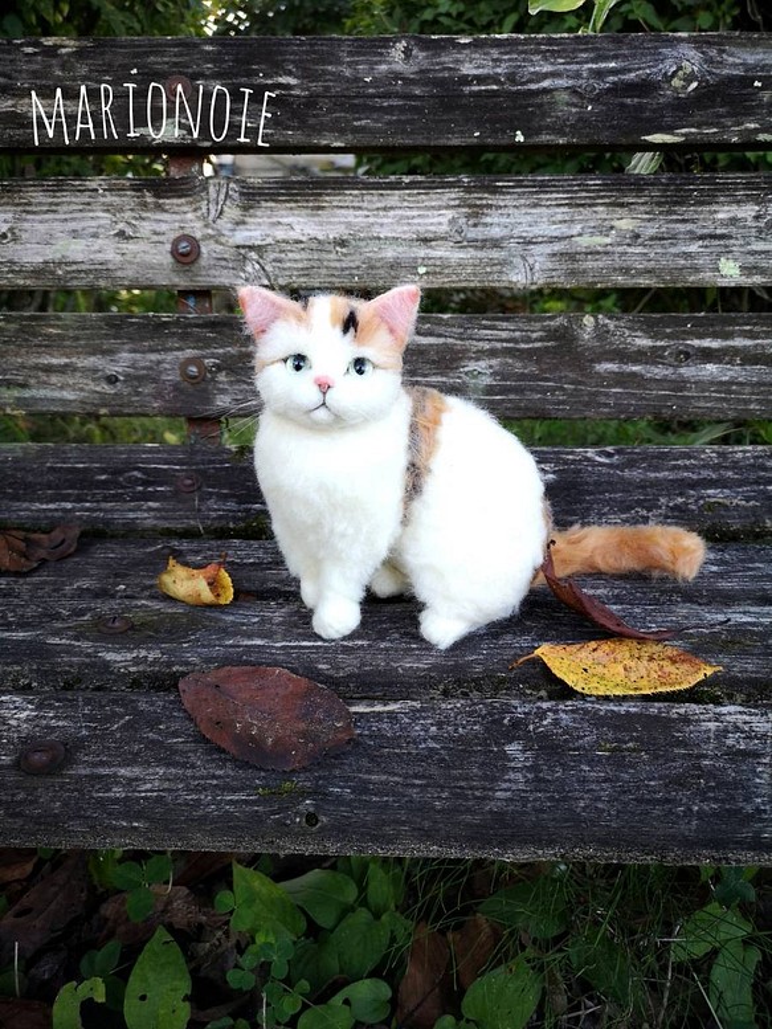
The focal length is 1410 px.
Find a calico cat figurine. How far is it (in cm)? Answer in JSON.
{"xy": [405, 477], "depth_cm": 83.4}
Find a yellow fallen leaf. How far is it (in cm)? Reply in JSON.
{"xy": [624, 666], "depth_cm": 78.9}
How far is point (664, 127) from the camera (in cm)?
103.3
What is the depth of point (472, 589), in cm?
83.5
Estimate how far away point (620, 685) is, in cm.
77.4
